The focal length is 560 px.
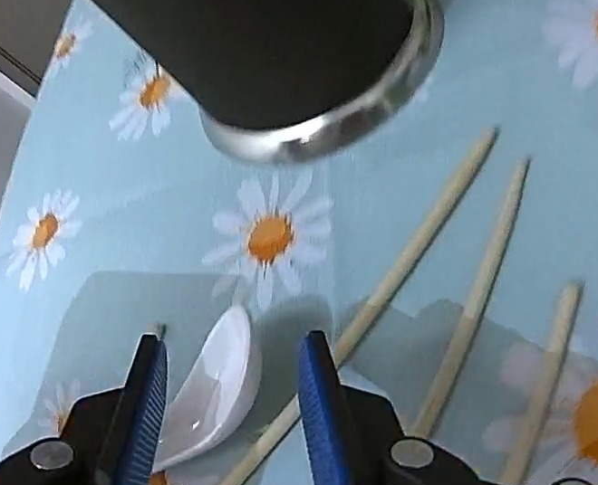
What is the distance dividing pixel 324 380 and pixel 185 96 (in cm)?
20.4

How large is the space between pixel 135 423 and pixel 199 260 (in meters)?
0.131

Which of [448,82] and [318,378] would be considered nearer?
[318,378]

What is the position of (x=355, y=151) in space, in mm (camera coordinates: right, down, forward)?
(21, -33, 204)

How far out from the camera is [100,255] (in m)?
0.251

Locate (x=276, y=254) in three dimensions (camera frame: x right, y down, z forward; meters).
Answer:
(-0.008, 0.004, 0.201)

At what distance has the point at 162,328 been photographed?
21.1cm

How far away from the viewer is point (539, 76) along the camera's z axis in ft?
0.581

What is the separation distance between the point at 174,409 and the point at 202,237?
72 millimetres

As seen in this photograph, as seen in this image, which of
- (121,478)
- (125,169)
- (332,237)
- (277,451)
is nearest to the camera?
(121,478)

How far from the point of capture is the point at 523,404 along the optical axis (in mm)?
138

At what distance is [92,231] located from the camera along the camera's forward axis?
0.261 meters

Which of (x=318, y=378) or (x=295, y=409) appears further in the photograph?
(x=295, y=409)

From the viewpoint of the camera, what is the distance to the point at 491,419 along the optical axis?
0.460 ft

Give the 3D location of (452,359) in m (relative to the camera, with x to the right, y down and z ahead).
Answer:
(0.044, 0.033, 0.153)

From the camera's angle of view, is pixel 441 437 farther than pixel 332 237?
No

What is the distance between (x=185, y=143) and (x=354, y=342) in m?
0.135

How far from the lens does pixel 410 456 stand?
0.082 m

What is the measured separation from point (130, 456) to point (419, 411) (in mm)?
93

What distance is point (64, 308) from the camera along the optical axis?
0.807 ft

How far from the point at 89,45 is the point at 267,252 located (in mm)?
256

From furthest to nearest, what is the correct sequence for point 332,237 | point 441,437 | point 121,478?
point 332,237, point 441,437, point 121,478

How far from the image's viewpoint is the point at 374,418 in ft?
0.315
